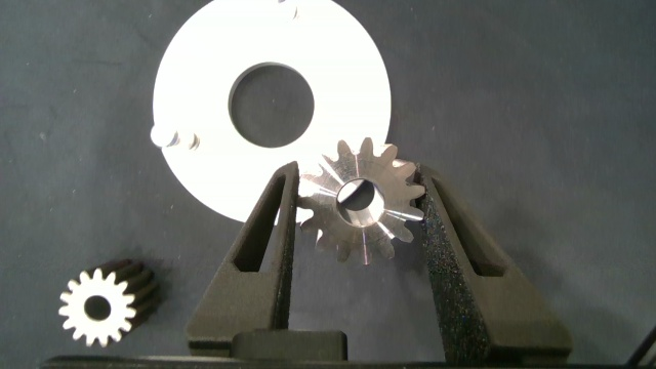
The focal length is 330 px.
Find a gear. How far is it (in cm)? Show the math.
Position in the image: (356, 230)
Endpoints: (316, 242), (408, 162)
Span in pixels = √((408 − 316)² + (242 − 162)²) = 122 px
Actual span ≈ 4.0 cm
Distance = focal length × actual span ÷ span in pixels = 330 × 4.0 ÷ 122 = 10.8 cm
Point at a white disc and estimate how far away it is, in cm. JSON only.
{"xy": [303, 35], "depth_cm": 19.1}
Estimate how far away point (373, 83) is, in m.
0.192
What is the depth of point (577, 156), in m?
0.199
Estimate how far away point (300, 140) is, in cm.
19.3
